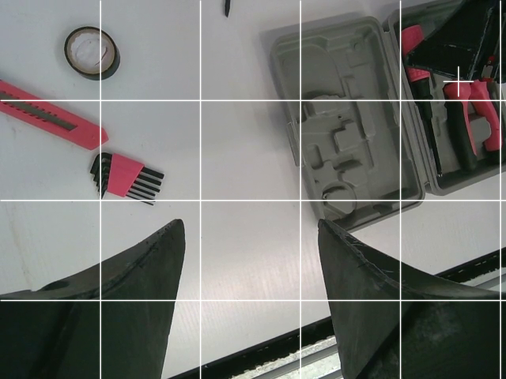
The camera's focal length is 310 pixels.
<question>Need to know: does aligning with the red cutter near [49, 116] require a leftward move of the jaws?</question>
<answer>yes</answer>
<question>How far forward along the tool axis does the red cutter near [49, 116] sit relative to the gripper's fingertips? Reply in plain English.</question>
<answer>Looking down the gripper's axis, the fingertips are behind the red cutter near [49, 116] by 0.133 metres.</answer>
